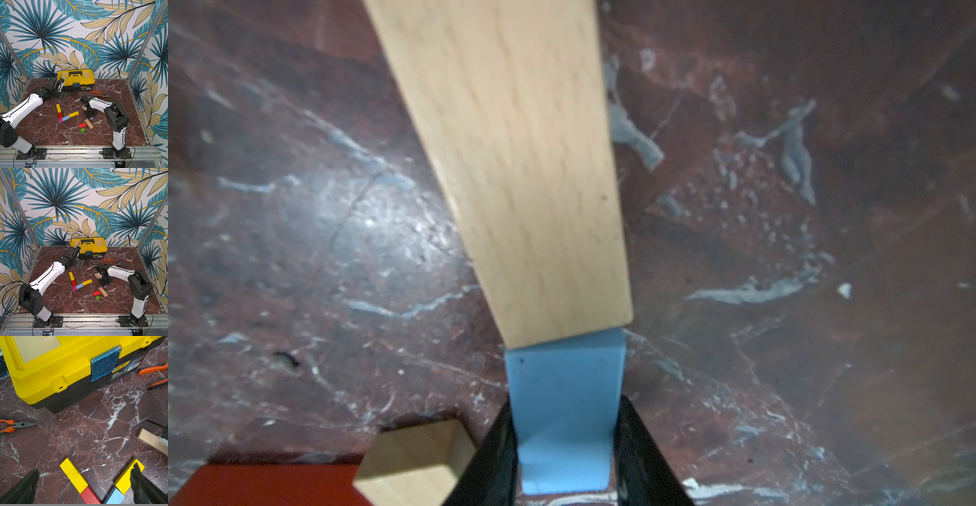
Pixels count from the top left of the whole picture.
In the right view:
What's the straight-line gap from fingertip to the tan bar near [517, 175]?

about 3.1 in

